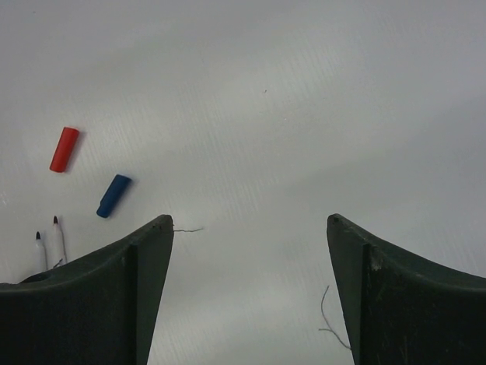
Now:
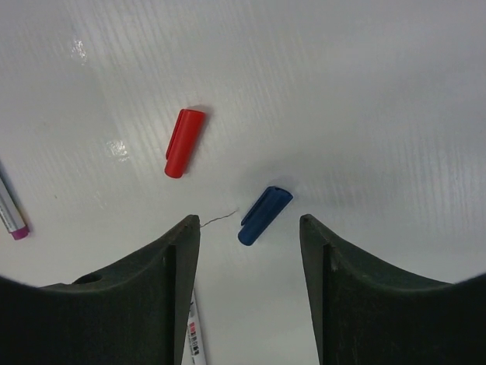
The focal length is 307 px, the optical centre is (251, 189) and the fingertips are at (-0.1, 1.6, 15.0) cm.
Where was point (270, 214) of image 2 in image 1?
[117, 193]
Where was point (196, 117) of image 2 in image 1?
[73, 133]
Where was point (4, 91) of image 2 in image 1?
out of view
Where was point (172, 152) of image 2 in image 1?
[56, 153]
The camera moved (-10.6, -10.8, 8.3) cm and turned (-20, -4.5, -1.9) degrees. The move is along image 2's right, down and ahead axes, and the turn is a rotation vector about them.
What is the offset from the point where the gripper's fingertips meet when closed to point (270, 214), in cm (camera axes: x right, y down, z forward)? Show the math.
Same point in image 1: (117, 193)
Lens distortion: small
Without the rotation = (117, 193) rotated by (20, 4.5, 1.9) degrees = (140, 79)
Shift in y = 79 − 214 = -135 px
Pixels from centre = 79 − 189 = -110 px
Depth = (focal length × move down − pixels from centre × move ahead) ÷ shift = (307 × (-10.8) − (-110) × 8.3) ÷ (-135) = (-3315.6 − (-913)) ÷ (-135) = -2402.6 ÷ (-135) = 17.8 cm
Right of the camera = (x − centre x) × depth ÷ focal length = (270 − 251) × 17.8 ÷ 307 = 1.1 cm
Down from the camera = (y − centre y) × depth ÷ focal length = (214 − 189) × 17.8 ÷ 307 = 1.4 cm
From the fingertips = (right, down, depth) − fingertips = (1.1, 1.4, 17.8) − (-0.1, 1.6, 15.0) = (1.2, -0.2, 2.8) cm
Between the fingers? no
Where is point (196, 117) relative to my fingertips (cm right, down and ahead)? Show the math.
Same point in image 1: (73, 133)
Lens distortion: small
Without the rotation = (73, 133) rotated by (20, 4.5, 1.9) degrees = (86, 8)
Shift in x = 86 − 196 = -110 px
Pixels from centre = 86 − 251 = -165 px
Depth = (focal length × move right − pixels from centre × move ahead) ÷ shift = (307 × (-10.6) − (-165) × 8.3) ÷ (-110) = (-3254.2 − (-1369.5)) ÷ (-110) = -1884.7 ÷ (-110) = 17.1 cm
Right of the camera = (x − centre x) × depth ÷ focal length = (196 − 251) × 17.1 ÷ 307 = -3.1 cm
Down from the camera = (y − centre y) × depth ÷ focal length = (117 − 189) × 17.1 ÷ 307 = -4.0 cm
From the fingertips = (right, down, depth) − fingertips = (-3.1, -4.0, 17.1) − (-0.1, 1.6, 15.0) = (-3.0, -5.6, 2.1) cm
Between the fingers? no
